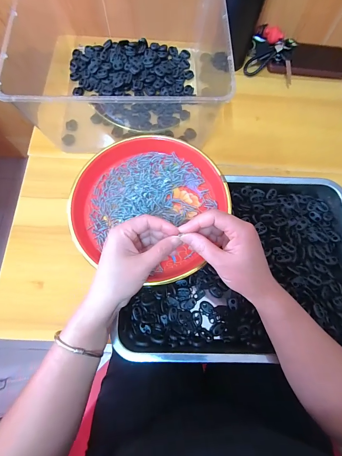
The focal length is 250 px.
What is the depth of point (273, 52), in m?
0.496
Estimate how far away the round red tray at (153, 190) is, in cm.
36.9
